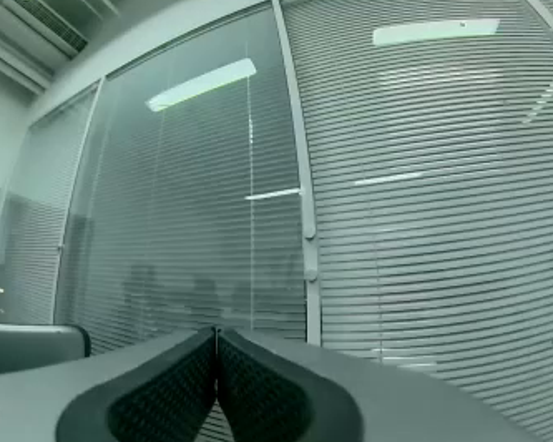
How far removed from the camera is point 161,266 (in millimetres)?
787

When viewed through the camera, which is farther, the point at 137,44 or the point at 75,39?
the point at 75,39

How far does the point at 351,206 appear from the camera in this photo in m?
0.684

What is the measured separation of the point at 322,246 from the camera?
0.674 m

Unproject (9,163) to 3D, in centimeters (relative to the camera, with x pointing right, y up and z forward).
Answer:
(-256.9, 53.0, 153.8)

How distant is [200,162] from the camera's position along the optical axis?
2.806ft

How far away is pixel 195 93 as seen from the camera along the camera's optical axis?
3.131ft

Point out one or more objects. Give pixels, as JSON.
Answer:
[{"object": "blinds", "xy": [462, 210]}]

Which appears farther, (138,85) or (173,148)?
(138,85)

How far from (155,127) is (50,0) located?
2582mm

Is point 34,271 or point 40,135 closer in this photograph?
point 34,271

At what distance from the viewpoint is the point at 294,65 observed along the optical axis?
2.799ft

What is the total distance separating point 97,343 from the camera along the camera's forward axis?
2.534ft

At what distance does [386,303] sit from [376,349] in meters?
0.111

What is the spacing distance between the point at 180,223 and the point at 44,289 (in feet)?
2.966

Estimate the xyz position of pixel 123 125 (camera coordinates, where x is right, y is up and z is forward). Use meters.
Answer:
(-0.750, 0.482, 1.044)

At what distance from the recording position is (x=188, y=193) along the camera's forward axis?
0.834m

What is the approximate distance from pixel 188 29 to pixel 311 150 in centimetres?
105.8
